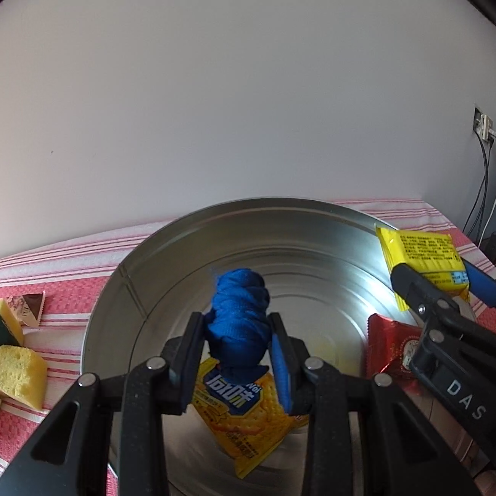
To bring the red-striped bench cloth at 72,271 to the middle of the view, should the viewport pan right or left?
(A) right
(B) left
B

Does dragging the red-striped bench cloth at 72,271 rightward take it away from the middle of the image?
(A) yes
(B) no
B

